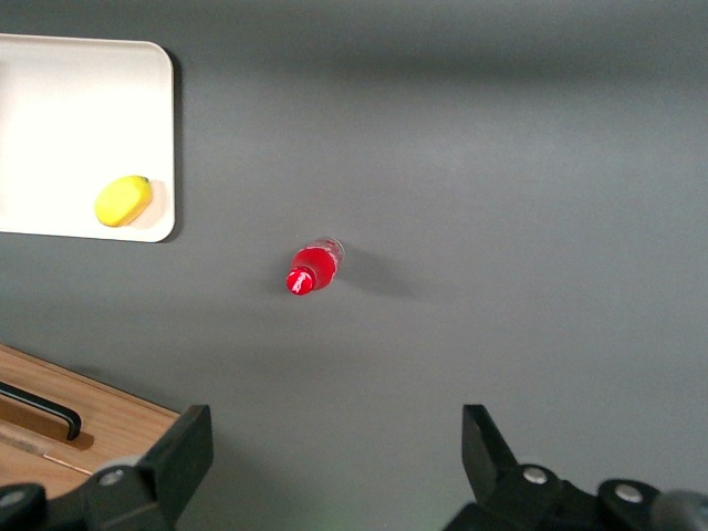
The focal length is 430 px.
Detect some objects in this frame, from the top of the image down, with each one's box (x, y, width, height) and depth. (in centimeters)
white tray: [0, 34, 175, 208], 58.1 cm
yellow mango: [94, 175, 59, 52], 55.8 cm
red bottle: [287, 238, 57, 57], 46.0 cm
wooden drawer cabinet: [0, 345, 178, 153], 53.1 cm

